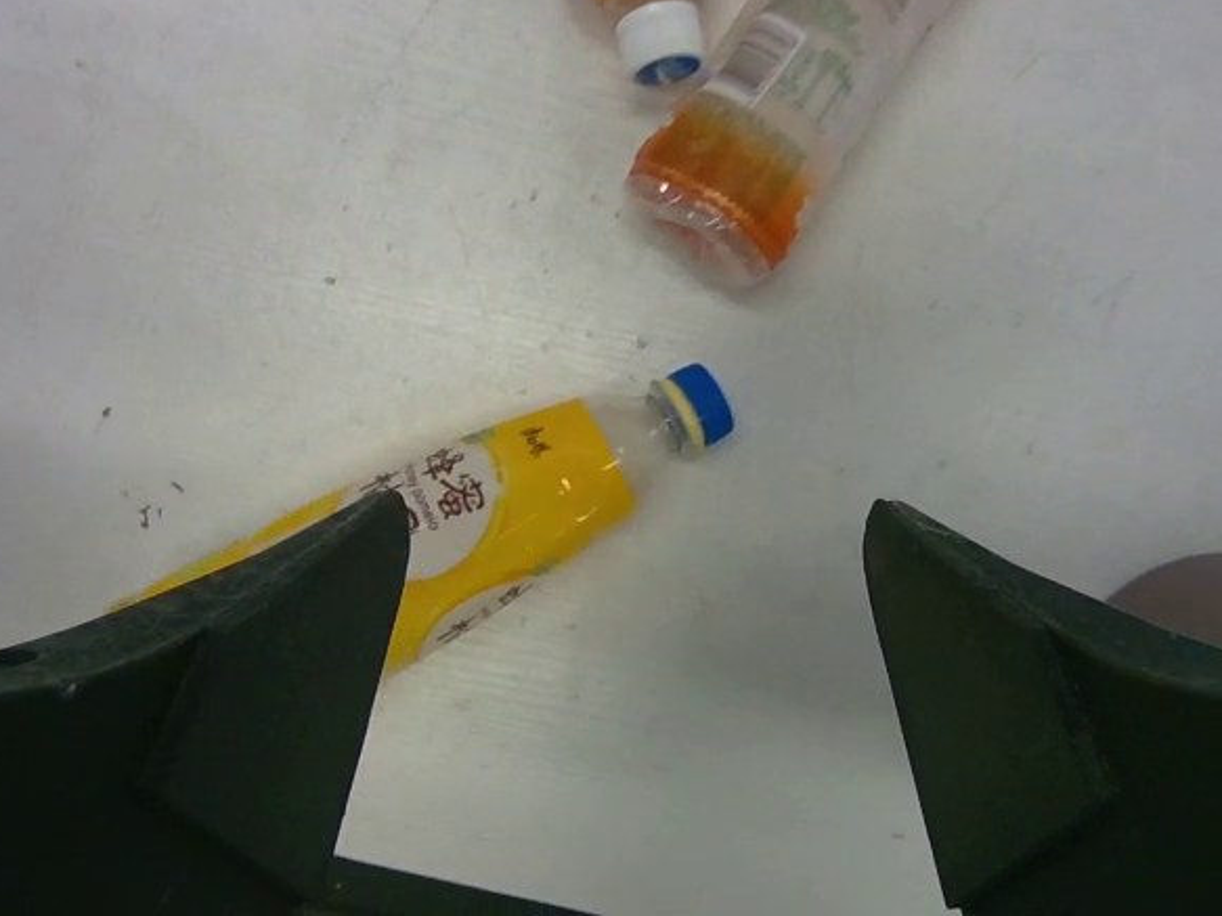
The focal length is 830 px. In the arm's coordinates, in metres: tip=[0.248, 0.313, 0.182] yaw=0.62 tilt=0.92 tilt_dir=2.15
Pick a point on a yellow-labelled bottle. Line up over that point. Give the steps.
Yellow-labelled bottle: at (489, 508)
Where the gripper would land: (618, 485)
Offset right in the picture ≈ -0.041 m
Offset up in the picture ≈ -0.006 m
Picture right, in the arm's axes = (cos(yaw), sin(yaw)) = (cos(0.62), sin(0.62)) = (0.814, 0.581)
Picture up, in the arm's axes = (-sin(yaw), cos(yaw)) = (-0.581, 0.814)
Move = offset right × picture right + offset up × picture up = -0.041 × (0.814, 0.581) + (-0.006) × (-0.581, 0.814) = (-0.030, -0.029) m
New position = tip + move = (0.248, 0.313) + (-0.030, -0.029) = (0.218, 0.284) m
Distance to move = √((-0.030)² + (-0.029)²) = 0.042 m
Lined up before the move (within 0.02 m)? 0.042 ≥ 0.02, so no
